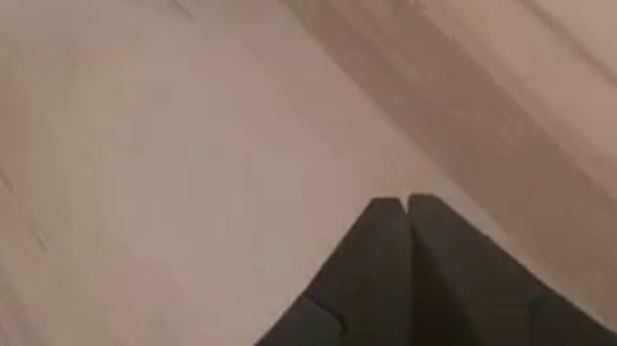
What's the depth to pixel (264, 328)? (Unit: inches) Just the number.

8

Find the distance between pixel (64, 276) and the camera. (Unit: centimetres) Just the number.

22

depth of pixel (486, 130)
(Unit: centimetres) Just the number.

20

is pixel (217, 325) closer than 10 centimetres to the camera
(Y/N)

N

